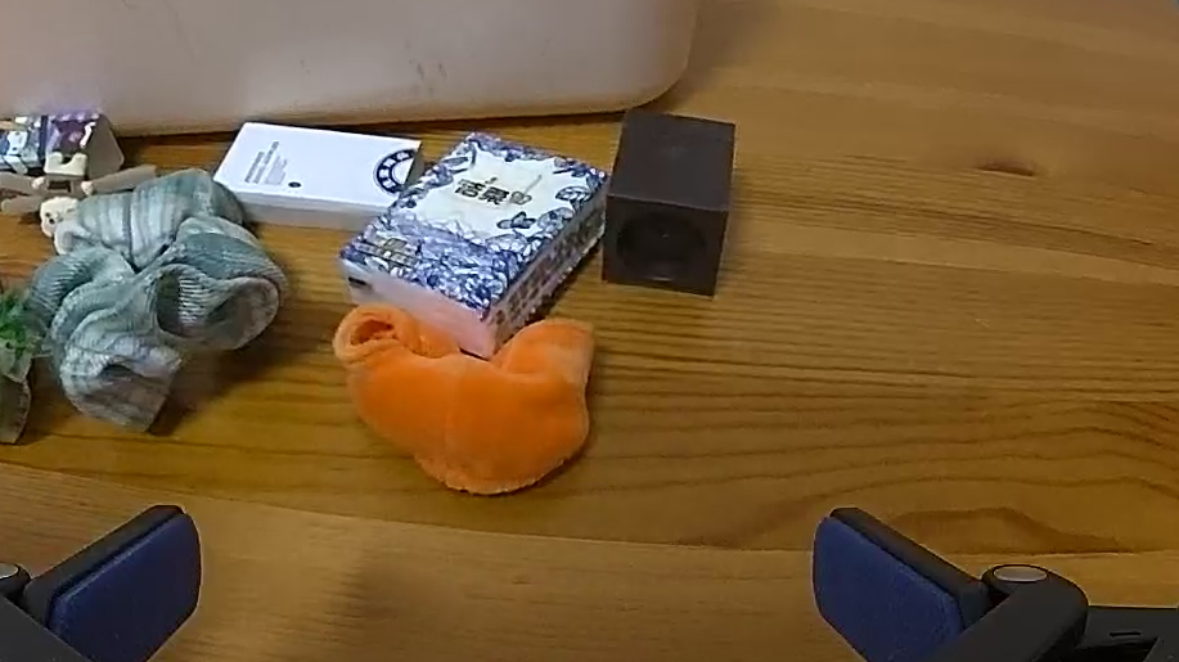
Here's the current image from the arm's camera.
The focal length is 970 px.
Question: If a robot misplaced the black cube at <669, 223> onto the blue patterned tissue pack's location, which direction in the image fixes it, right or left?
Answer: right

Question: If the column index for the blue patterned tissue pack were accidentally copied from the black cube at <669, 223>, would it be too small or too large, with columns numbered left to right?
Answer: too large

Question: Hit the green cloth at <154, 293> from its left side, as seen in the image: would it move toward the picture's middle?
Answer: yes

Question: To hide the part of the green cloth at <154, 293>, which half of the photo should you cover, the left or right?
Answer: left

